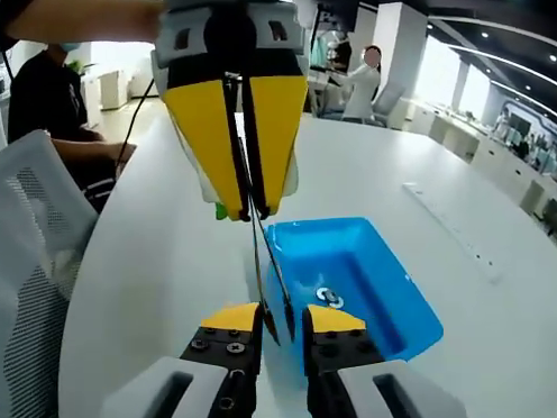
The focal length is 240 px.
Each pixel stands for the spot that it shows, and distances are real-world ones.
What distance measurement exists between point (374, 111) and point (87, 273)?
2.27 metres

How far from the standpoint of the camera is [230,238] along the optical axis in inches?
11.35

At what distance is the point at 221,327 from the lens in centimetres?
8.3

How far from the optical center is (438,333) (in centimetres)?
15.0

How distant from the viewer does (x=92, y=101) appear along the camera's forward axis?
7.184 ft

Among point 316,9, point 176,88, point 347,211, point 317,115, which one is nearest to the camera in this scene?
point 176,88

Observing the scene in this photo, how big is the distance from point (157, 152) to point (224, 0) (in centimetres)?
41.4

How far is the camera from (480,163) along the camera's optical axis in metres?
1.75

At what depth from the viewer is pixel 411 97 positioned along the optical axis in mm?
3464

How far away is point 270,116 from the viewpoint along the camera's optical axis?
8.2 centimetres

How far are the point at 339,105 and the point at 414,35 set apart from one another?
257.2 cm

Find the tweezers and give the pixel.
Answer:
(257,248)

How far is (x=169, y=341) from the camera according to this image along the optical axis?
17.1 centimetres

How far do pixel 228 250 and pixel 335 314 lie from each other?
19.6cm

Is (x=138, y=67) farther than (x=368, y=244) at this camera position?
Yes

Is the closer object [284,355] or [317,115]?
[284,355]

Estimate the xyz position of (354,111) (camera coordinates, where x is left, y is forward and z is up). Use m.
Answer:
(-0.679, 1.931, 0.869)

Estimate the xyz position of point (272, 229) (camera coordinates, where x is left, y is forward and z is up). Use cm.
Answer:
(0.6, 23.1, -2.0)
